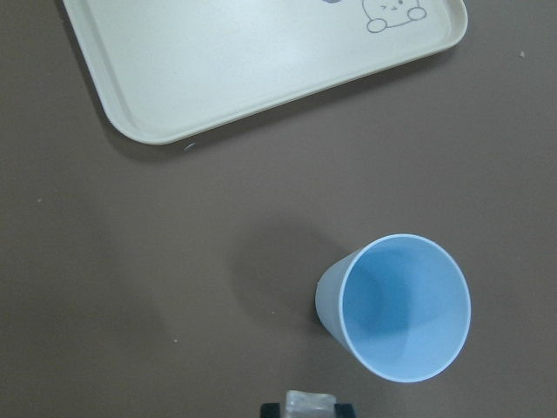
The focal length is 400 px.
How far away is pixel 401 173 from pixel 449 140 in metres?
0.054

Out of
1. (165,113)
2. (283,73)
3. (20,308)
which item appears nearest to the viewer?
(20,308)

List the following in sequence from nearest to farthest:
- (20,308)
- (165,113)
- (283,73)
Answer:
(20,308) < (165,113) < (283,73)

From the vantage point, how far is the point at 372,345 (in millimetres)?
275

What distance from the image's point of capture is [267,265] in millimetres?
288

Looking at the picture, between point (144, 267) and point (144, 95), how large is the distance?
0.403 feet

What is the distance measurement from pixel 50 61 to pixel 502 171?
36.0 cm

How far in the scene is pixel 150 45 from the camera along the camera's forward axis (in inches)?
11.74

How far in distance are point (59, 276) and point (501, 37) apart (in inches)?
16.10

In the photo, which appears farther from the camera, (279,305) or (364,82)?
(364,82)

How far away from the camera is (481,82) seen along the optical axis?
13.81 inches

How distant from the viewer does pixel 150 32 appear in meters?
0.300

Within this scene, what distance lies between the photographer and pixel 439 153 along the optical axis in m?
0.330

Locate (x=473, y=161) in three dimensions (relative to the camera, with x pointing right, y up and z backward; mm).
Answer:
(161, 41, -335)

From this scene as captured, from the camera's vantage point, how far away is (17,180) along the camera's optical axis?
0.873ft

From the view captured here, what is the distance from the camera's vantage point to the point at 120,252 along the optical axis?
0.271 m

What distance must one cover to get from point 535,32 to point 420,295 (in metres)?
0.286

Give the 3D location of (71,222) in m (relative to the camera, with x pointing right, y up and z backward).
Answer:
(-0.137, -0.007, -0.268)

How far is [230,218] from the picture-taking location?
28.9 centimetres

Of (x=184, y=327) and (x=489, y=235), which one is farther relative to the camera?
(x=489, y=235)

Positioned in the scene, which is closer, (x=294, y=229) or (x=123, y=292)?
(x=123, y=292)

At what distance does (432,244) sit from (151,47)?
0.238 m

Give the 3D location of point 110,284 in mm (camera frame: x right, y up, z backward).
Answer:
(-111, -48, -266)
